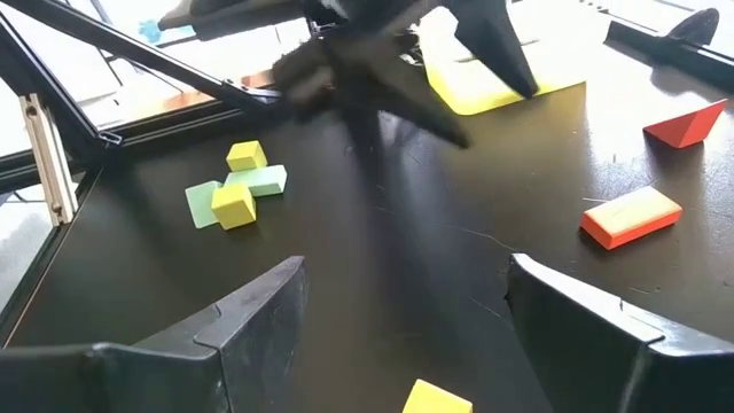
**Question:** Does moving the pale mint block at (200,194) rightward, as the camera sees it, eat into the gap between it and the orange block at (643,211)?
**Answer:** Yes.

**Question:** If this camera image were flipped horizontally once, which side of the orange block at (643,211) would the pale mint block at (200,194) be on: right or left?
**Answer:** Right.

